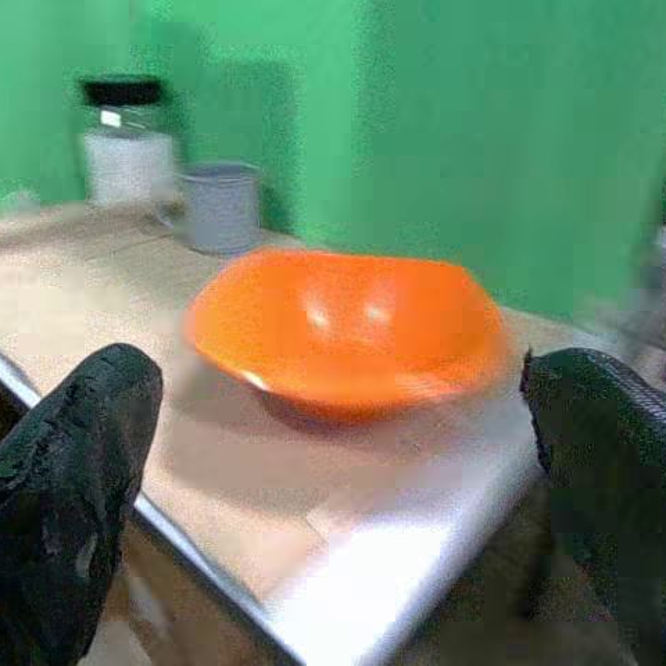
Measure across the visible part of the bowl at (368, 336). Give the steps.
Actual span ~ 18.6 cm
Edges: (186, 320), (505, 348)
Span in pixels = sqrt((505 - 186)**2 + (348 - 320)**2) = 320 px
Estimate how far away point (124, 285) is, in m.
0.518
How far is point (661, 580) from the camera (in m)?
0.067
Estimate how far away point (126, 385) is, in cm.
8.5
